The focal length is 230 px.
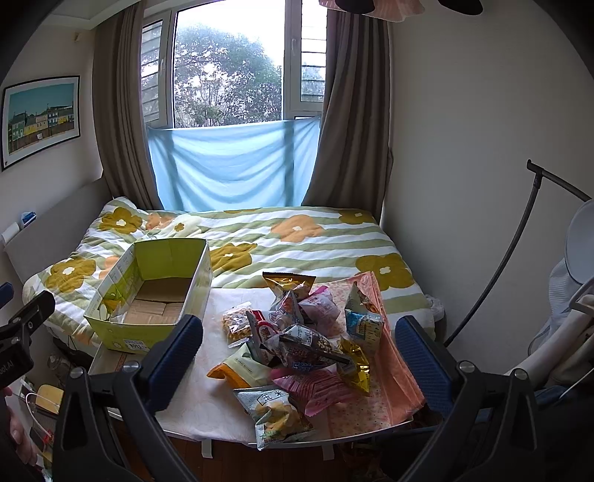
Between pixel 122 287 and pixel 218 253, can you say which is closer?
pixel 122 287

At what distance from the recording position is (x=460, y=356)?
2.240 ft

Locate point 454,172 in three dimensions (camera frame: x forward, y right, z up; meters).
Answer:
(0.775, 0.684, 0.346)

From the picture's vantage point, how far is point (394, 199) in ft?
4.66

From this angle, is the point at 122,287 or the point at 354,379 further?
the point at 122,287

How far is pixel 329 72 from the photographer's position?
114.5 centimetres

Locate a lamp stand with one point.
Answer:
(515, 239)

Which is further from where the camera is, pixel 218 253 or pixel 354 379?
pixel 218 253

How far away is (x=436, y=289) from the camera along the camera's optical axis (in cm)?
94.1

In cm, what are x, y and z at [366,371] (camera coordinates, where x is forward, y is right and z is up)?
(32.0, 11.2, -19.2)

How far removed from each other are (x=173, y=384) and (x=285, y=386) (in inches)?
11.33

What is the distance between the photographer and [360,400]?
13.42 inches

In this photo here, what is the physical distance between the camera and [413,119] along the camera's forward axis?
1046 mm

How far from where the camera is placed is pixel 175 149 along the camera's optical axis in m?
1.40

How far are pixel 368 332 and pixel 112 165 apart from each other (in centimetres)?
188.3

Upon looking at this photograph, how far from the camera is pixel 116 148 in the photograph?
1131 millimetres

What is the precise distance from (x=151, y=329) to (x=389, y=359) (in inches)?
17.70

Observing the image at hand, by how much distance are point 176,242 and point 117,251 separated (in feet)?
2.35

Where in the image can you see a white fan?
(579,237)
